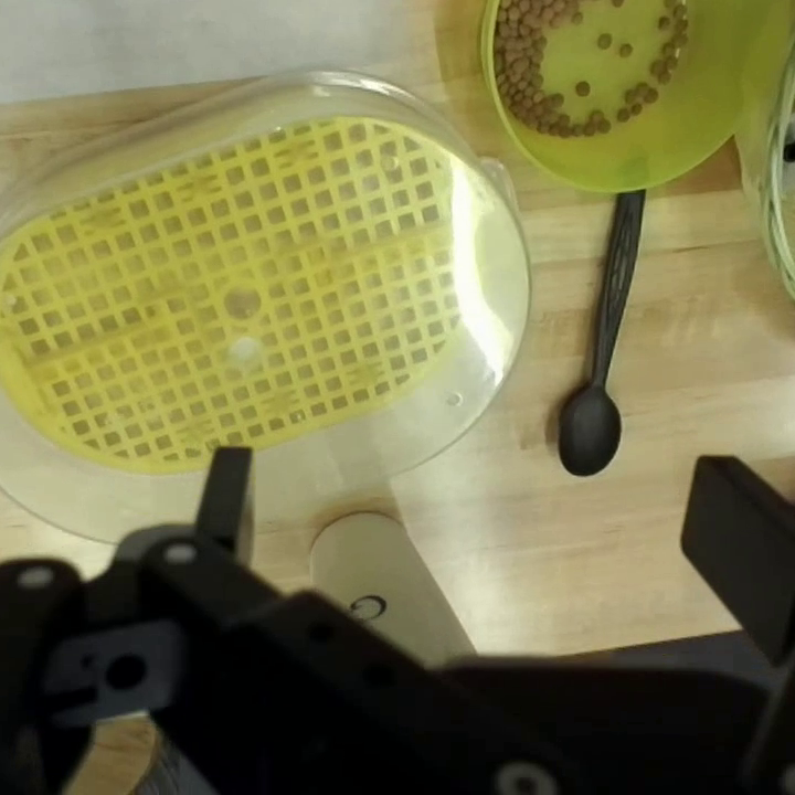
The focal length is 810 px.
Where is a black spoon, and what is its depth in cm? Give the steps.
Pixel: (593, 431)
Edge pixels: (584, 475), (609, 226)
Span in pixels = √((609 − 584)² + (475 − 226)²) = 250 px
Real span ≈ 13.0 cm
Depth = focal length × real span ÷ span in pixels = 810 × 13.0 ÷ 250 = 42.1 cm
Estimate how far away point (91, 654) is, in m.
0.110
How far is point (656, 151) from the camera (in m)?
0.352
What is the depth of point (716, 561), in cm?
15.0
